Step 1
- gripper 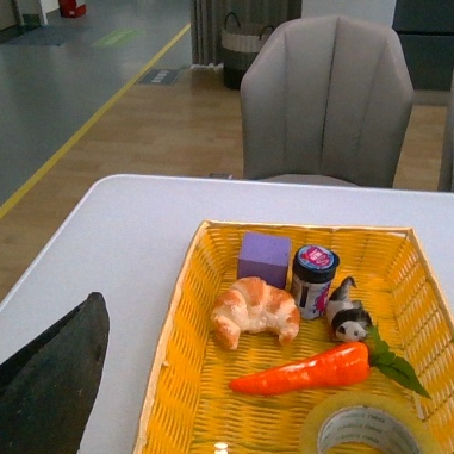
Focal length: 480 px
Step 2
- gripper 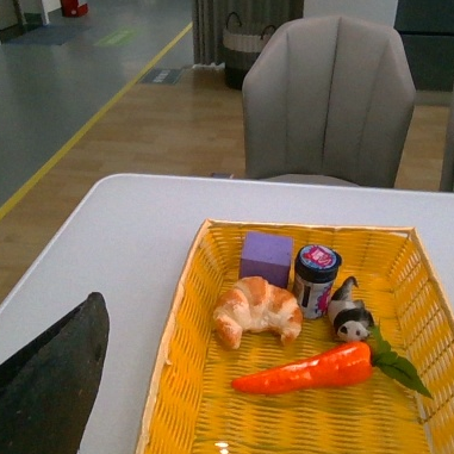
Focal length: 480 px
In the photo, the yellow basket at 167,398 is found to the left of the gripper.
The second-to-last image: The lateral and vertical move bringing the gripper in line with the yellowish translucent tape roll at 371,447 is 10.0 cm to the right and 32.5 cm down.
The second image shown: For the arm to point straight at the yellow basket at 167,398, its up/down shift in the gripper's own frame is 26.7 cm down.
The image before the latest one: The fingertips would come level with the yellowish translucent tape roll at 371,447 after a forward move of 18.6 cm.
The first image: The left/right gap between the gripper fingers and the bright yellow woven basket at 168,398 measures 8.0 cm to the left.
